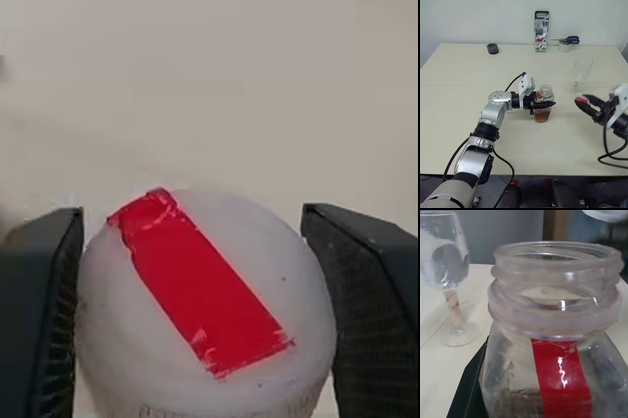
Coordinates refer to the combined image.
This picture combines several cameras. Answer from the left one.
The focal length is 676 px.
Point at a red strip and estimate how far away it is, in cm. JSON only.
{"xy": [205, 337], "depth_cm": 7.7}
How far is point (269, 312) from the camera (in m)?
0.079
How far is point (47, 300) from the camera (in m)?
0.070
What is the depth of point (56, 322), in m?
0.070
